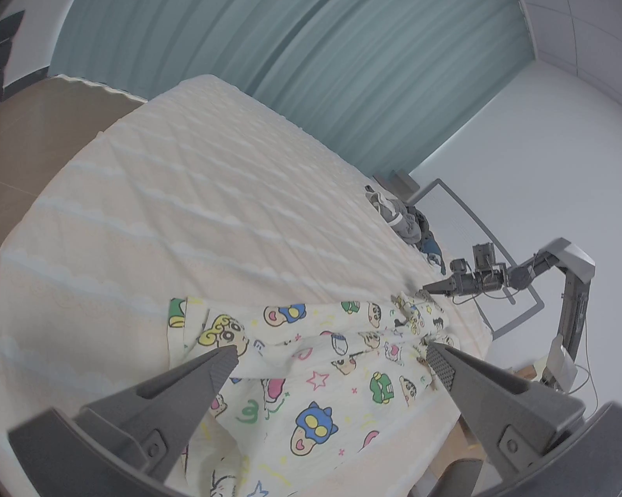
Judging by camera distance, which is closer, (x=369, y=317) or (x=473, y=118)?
(x=369, y=317)

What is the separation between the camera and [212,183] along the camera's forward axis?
0.319 meters

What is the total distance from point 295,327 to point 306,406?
0.298ft

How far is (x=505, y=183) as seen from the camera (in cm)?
122.2

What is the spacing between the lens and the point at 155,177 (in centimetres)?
24.6

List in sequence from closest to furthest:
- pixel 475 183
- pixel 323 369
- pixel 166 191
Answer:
pixel 323 369 < pixel 166 191 < pixel 475 183

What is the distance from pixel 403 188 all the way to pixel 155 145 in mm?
2187

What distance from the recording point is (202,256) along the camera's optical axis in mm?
226

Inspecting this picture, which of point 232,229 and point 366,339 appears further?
point 232,229

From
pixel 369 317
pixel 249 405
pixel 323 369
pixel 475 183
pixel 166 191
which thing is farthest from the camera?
pixel 475 183

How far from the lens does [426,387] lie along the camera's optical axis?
293mm

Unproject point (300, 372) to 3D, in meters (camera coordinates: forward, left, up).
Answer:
(0.178, 0.012, -0.119)

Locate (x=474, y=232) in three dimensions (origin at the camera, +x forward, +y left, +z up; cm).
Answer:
(137.4, -137.0, 13.6)

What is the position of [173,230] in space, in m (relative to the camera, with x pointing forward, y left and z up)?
(0.220, 0.166, 0.021)

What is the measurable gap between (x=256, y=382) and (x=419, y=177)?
7.605 ft

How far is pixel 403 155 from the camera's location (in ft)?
5.949

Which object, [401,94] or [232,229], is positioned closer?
[232,229]

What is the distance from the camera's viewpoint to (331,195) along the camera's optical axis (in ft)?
2.087

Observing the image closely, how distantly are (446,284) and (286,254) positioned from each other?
38.9 cm

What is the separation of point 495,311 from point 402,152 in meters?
1.668

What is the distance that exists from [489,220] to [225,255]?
1925 mm

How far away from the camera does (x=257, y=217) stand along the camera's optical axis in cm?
33.8

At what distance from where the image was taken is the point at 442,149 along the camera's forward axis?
5.741 feet
